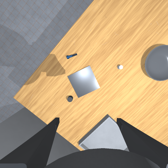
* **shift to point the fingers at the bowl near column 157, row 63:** right by 28 centimetres; up by 7 centimetres
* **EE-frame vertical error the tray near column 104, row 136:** down by 23 centimetres
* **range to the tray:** 41 centimetres
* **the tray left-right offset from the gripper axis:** right by 9 centimetres
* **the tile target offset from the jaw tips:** left by 0 centimetres; up by 0 centimetres; forward by 25 centimetres
